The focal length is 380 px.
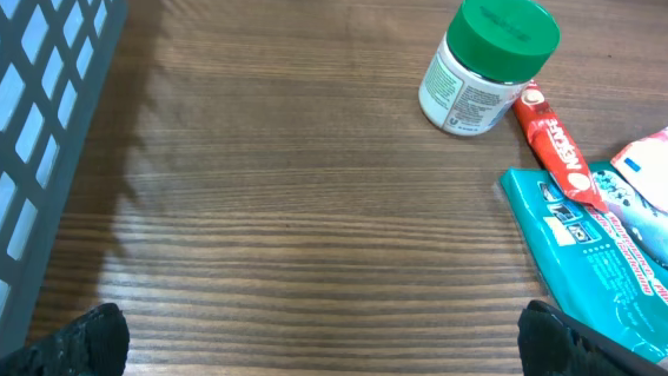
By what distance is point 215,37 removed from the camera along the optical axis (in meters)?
0.314

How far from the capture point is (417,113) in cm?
30.6

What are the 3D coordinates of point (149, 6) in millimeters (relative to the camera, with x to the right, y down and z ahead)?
(-158, -155, 321)

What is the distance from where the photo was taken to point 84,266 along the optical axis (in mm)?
209

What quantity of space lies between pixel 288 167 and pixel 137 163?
98mm

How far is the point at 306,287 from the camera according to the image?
22.4 centimetres

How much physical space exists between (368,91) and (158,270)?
202 millimetres

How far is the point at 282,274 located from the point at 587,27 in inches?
16.10

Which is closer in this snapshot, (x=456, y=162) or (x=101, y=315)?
(x=101, y=315)

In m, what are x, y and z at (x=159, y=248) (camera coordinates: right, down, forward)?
(-0.102, 0.035, 0.221)

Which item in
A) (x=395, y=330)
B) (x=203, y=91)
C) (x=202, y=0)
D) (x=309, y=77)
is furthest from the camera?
(x=202, y=0)

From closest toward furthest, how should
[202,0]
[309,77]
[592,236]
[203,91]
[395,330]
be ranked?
[395,330] → [592,236] → [203,91] → [309,77] → [202,0]

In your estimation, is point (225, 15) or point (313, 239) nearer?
point (313, 239)

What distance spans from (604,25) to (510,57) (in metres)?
0.273

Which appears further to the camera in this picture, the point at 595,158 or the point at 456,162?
the point at 595,158

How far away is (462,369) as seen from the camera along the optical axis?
0.215 meters

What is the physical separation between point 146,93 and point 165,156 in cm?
5.8

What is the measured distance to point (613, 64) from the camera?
14.87 inches

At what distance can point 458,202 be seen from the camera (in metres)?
0.270

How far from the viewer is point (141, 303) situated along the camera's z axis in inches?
8.07

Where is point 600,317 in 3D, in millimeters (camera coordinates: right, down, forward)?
(154, 75, 223)

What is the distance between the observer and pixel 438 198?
0.269 m

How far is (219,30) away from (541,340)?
321mm
